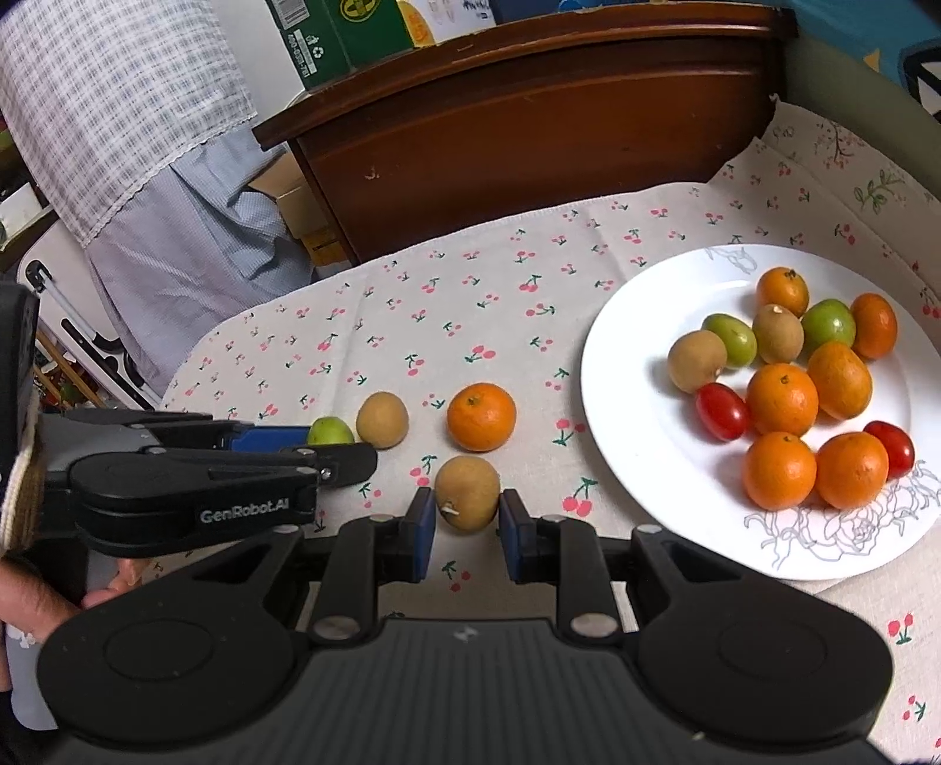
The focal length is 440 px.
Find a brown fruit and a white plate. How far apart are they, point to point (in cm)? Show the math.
Brown fruit: pixel (467, 493), depth ≈ 14.3 cm
White plate: pixel (636, 471), depth ≈ 15.9 cm
Offset in the image plane ≈ 6.5 cm
Depth offset = 15.9 - 14.3 = 1.6 cm
Distance = √(offset in the image plane² + depth offset²) = √(6.5² + 1.6²) = 6.7 cm
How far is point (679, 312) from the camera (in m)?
0.217
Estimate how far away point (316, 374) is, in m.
0.295
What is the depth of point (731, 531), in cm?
12.8
